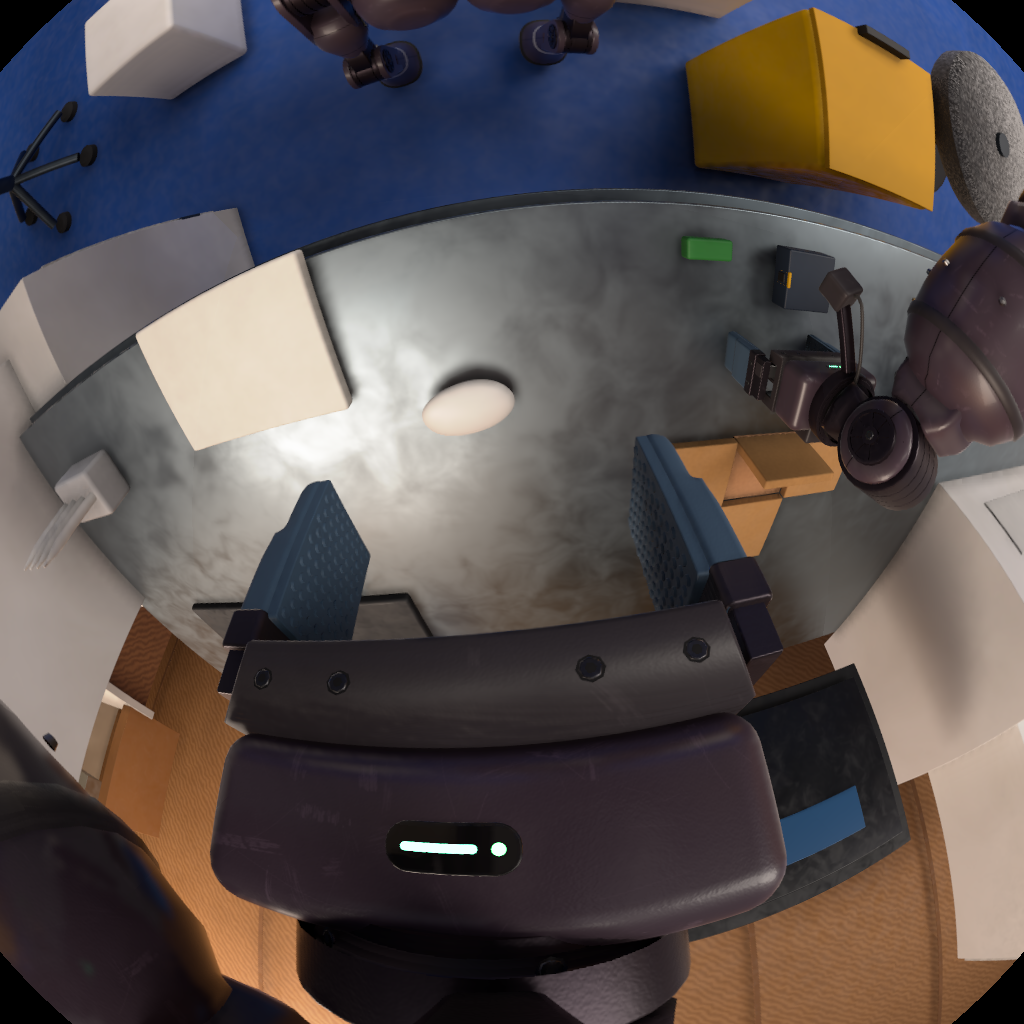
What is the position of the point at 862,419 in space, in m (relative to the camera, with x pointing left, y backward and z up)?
(-0.241, -0.202, 0.064)

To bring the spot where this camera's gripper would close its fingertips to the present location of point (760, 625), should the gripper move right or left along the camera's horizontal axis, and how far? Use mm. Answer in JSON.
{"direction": "right", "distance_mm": 56}

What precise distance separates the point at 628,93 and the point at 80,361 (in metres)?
1.293

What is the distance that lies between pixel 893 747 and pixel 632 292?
3.694 ft

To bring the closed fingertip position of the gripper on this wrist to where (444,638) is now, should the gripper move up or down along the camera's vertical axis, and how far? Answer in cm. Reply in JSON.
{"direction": "down", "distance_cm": 2.5}

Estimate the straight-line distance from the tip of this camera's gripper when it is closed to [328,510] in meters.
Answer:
0.050

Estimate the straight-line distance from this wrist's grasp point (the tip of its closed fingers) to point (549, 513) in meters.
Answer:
0.361

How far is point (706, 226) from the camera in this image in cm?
26.1

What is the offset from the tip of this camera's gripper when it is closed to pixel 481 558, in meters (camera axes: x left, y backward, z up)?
(0.032, -0.410, -0.065)

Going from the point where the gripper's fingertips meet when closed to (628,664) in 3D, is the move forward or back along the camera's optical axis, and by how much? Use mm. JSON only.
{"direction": "back", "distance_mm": 72}

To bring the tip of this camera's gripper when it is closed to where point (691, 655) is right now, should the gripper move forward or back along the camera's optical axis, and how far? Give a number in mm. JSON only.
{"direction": "back", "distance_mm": 73}

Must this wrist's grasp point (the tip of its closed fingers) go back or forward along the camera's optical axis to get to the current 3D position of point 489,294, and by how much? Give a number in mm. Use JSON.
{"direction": "forward", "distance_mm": 178}

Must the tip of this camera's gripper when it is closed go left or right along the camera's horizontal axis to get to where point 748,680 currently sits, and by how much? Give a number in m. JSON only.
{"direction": "right", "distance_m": 0.046}

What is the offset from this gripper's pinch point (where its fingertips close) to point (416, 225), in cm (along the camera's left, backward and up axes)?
(6.8, -13.2, 22.6)

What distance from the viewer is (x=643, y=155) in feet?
2.352

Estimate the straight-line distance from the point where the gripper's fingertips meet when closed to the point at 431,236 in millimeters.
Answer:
265

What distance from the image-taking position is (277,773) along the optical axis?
49mm

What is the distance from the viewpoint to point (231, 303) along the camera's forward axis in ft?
0.882

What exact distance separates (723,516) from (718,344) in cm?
33.8

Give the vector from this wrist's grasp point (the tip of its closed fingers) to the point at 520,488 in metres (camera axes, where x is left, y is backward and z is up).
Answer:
(-0.018, -0.328, 0.023)
